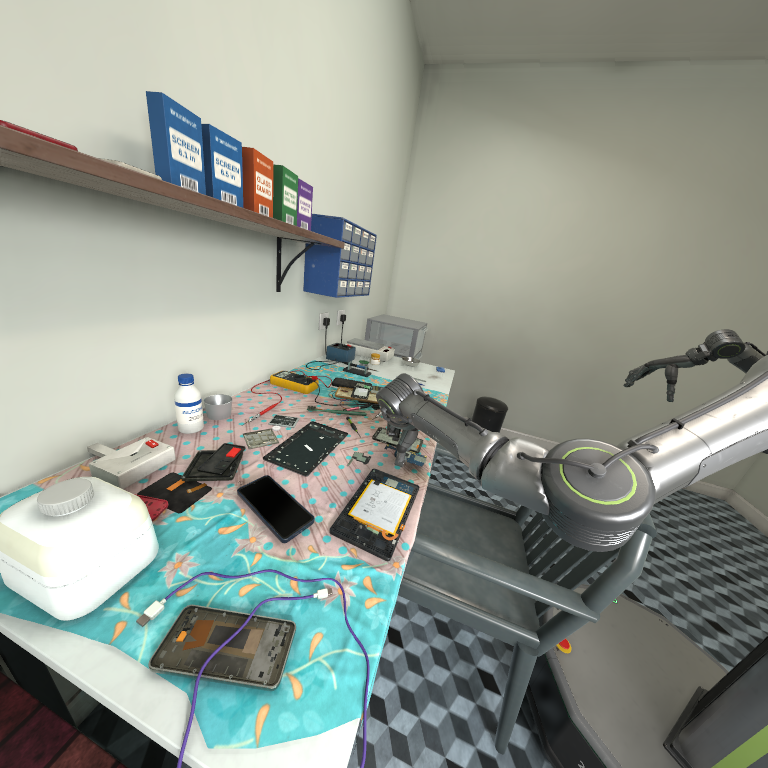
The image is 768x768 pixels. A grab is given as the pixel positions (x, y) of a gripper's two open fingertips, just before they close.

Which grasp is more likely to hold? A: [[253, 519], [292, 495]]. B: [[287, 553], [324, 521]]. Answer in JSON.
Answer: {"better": "A", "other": "misses"}

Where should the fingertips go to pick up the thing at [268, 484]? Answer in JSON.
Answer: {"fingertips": [[252, 520], [294, 495]]}

